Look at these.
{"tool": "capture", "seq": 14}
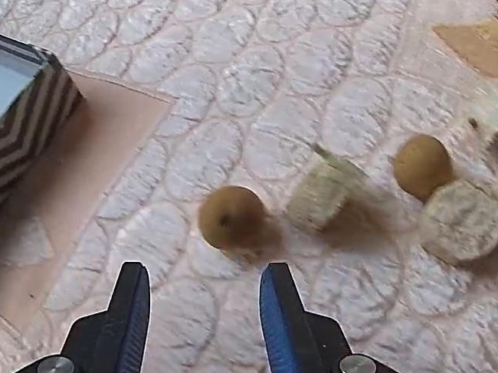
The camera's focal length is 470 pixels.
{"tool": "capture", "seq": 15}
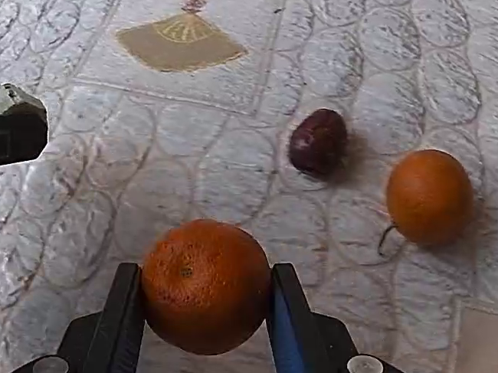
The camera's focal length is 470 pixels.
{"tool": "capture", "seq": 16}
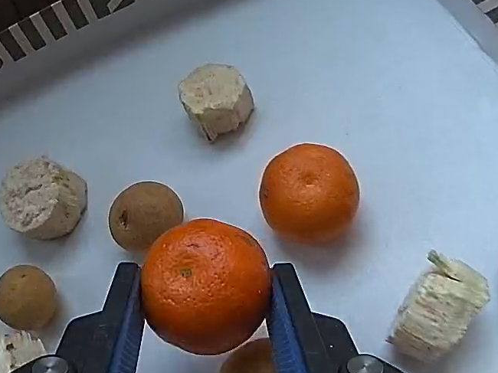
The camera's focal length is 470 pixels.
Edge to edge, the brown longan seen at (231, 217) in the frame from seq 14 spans 2.6 centimeters.
